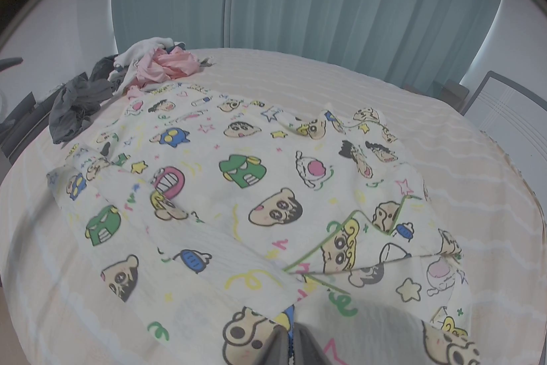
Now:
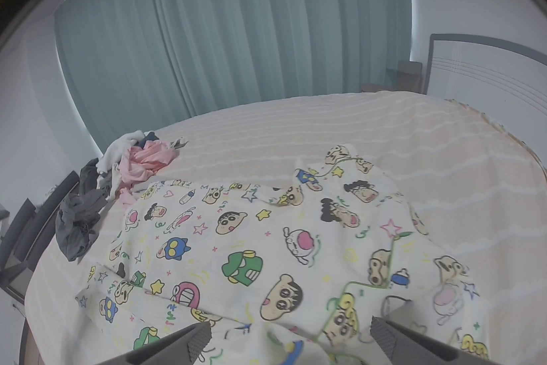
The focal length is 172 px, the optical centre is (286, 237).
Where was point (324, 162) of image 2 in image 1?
[351, 118]
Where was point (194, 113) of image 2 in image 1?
[228, 47]
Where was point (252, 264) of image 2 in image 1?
[253, 170]
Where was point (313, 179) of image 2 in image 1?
[338, 124]
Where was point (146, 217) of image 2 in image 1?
[150, 110]
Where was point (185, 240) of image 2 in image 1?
[186, 133]
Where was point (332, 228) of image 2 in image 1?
[348, 164]
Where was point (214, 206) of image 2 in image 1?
[229, 114]
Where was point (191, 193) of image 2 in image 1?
[207, 99]
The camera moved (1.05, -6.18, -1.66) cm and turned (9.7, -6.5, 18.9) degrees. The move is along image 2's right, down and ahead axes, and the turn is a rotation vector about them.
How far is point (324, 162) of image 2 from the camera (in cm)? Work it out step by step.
In image 1: (351, 118)
Lens distortion: too large to triangulate
Depth ~ 30.5 cm
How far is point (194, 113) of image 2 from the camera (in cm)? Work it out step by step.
In image 1: (228, 47)
Lens distortion: too large to triangulate
Depth ~ 116.9 cm
